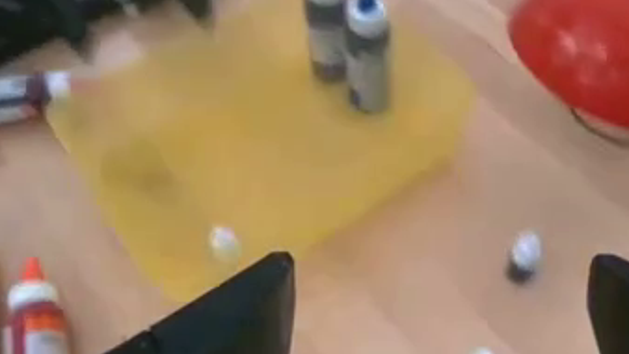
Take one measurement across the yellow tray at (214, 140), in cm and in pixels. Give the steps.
Real size ≈ 30.4 cm
Edge pixels: (105, 212), (435, 47)
Apparent size = √((435 - 105)² + (212 - 47)²) = 369 px
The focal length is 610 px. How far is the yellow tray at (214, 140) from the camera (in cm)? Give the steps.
Distance = focal length × real size / apparent size = 610 × 30.4 / 369 = 50.3 cm
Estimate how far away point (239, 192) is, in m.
0.456
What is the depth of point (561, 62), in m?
0.298
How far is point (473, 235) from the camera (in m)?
0.436
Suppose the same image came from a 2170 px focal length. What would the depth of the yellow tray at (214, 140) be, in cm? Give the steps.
Distance = focal length × real size / apparent size = 2170 × 30.4 / 369 = 178.8 cm
